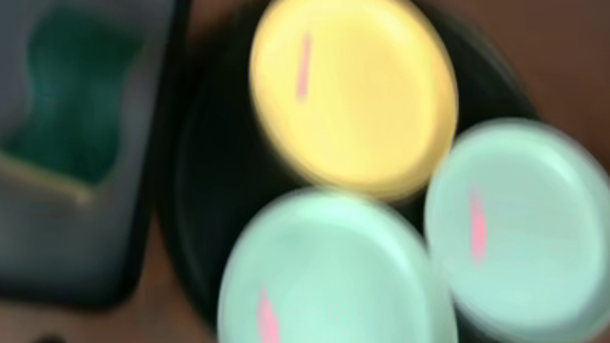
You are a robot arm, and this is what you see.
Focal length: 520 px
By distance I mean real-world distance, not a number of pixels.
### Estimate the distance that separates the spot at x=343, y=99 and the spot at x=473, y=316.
20.1 cm

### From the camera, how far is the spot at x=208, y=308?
34.8 cm

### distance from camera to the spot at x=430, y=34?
46.8 cm

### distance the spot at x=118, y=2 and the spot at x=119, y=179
13.5 cm

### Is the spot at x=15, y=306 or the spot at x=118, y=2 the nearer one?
the spot at x=15, y=306

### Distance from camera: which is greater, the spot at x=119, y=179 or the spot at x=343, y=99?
the spot at x=343, y=99

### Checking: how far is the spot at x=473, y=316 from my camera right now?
41.5 cm

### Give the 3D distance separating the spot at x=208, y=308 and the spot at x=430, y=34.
30.0 cm

